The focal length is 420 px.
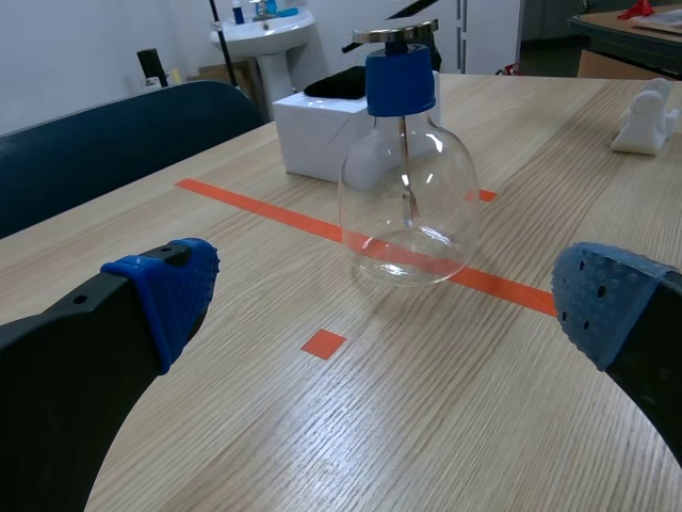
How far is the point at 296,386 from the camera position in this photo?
23.2 centimetres

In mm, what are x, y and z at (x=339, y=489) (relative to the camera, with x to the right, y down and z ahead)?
(-2, 100, 184)

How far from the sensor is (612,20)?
0.94 metres

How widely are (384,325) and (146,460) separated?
14.8 centimetres

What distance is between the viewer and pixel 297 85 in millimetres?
2513

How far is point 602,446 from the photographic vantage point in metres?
0.18

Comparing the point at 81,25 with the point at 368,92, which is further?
the point at 81,25

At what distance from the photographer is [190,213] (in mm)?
429

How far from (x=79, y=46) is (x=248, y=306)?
169.4 cm

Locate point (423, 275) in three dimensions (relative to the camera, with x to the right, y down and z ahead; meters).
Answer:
(0.050, 0.008, 0.268)

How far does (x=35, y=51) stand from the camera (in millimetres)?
1321

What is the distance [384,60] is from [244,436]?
211mm

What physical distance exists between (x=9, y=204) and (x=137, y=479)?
44.5cm

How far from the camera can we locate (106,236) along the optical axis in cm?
41.3

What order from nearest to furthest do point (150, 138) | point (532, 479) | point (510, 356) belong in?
point (532, 479), point (510, 356), point (150, 138)

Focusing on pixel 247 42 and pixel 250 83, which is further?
pixel 250 83

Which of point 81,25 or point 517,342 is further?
point 81,25

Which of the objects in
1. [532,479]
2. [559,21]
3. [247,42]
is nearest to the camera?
[532,479]

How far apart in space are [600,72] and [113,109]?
1.03 m

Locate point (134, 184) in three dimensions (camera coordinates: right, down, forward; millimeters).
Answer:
(-261, -99, 517)

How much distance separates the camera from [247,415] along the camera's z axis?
22.1 centimetres

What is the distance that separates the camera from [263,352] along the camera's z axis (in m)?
0.26

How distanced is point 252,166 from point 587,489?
45.5cm
